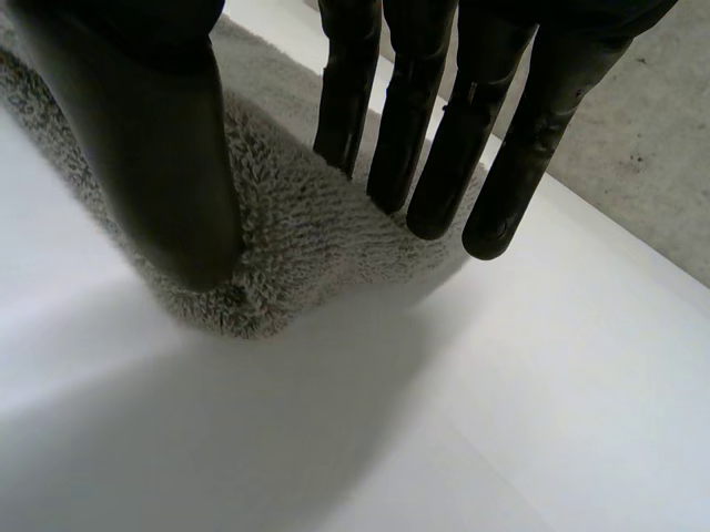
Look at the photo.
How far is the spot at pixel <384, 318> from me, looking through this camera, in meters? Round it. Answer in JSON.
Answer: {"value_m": 0.31}
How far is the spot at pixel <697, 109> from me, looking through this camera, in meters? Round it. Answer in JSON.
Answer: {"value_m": 0.50}
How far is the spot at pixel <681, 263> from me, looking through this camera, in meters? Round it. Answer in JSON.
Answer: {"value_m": 0.55}
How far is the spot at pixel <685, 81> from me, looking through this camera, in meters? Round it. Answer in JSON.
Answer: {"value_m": 0.50}
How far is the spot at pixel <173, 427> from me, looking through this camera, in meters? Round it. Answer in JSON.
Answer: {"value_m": 0.22}
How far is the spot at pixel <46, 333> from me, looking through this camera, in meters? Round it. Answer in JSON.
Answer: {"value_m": 0.22}
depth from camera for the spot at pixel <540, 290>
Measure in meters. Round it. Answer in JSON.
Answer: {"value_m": 0.40}
